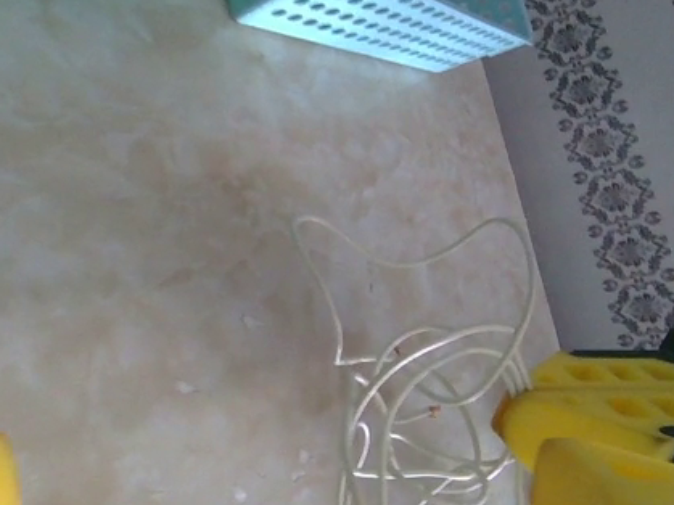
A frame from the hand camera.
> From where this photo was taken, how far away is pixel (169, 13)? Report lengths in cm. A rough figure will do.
30 cm
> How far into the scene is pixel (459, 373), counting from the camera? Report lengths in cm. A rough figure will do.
47 cm
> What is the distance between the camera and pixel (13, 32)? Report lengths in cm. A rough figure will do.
23 cm
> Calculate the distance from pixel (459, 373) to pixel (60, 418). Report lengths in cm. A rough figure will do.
32 cm
